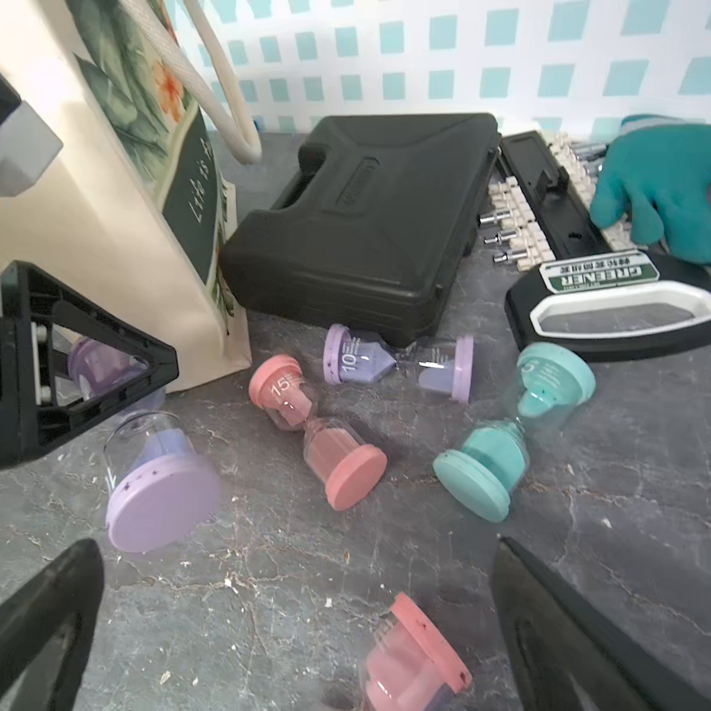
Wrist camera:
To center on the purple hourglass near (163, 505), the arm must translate left.
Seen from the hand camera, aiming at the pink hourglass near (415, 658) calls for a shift down.
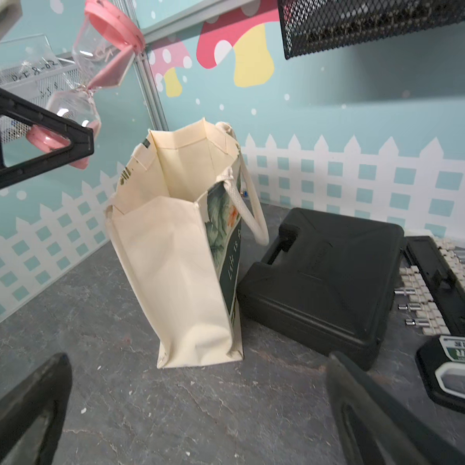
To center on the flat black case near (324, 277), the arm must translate right.
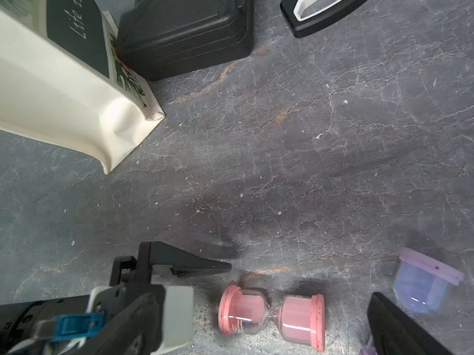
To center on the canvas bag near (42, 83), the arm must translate left.
